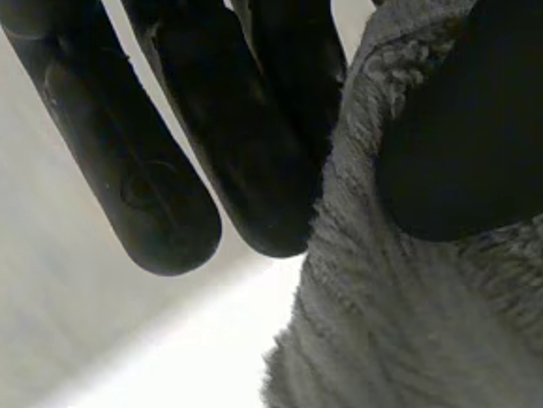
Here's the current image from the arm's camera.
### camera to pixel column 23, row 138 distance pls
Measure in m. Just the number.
0.587

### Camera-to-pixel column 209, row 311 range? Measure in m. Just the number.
0.569

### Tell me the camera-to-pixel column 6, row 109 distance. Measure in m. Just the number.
0.579

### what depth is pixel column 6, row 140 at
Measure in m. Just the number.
0.583

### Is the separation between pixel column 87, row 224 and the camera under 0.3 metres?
nope

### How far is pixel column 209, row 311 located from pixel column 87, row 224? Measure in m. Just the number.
0.128

